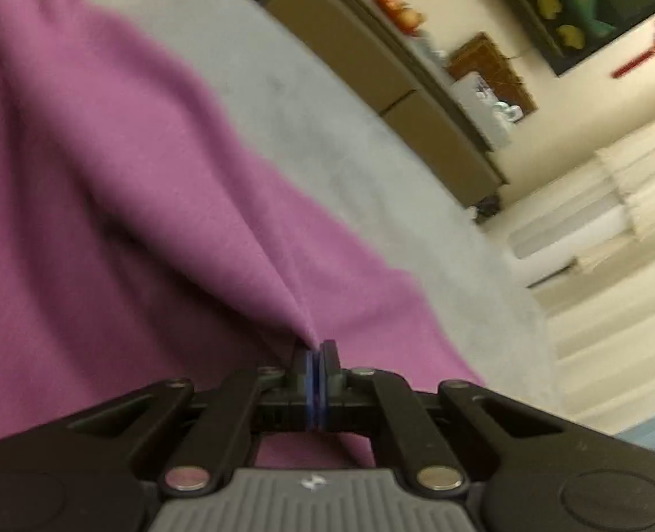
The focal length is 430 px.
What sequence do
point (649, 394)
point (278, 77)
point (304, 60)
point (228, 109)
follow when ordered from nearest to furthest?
1. point (228, 109)
2. point (278, 77)
3. point (304, 60)
4. point (649, 394)

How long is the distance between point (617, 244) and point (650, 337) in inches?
19.13

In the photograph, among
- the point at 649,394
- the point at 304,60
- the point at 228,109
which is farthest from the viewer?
the point at 649,394

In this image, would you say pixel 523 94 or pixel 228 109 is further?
pixel 523 94

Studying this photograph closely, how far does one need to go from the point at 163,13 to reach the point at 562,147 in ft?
7.16

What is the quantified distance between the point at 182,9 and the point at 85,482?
388 millimetres

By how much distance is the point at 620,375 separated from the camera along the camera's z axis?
1549 mm

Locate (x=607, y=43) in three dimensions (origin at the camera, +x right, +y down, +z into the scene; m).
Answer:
(1.261, -0.981, 1.399)

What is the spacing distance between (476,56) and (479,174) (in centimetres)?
54.7

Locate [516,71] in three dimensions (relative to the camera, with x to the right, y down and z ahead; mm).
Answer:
(881, -894, 1690)

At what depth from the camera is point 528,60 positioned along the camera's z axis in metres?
1.64

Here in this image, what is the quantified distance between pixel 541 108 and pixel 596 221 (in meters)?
0.61

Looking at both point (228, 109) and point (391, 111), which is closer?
point (228, 109)

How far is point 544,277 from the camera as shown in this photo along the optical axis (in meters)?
2.05

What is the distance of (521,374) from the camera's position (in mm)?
562

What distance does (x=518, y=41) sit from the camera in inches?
62.24

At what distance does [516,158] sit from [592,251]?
2.058 feet

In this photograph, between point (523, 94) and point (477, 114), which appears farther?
point (523, 94)

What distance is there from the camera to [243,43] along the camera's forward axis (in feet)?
1.23

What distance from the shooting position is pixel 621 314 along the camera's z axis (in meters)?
1.67

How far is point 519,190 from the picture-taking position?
2175 millimetres

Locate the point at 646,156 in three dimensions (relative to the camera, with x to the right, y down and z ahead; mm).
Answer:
(1462, -486, 1498)

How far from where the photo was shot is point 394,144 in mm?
563
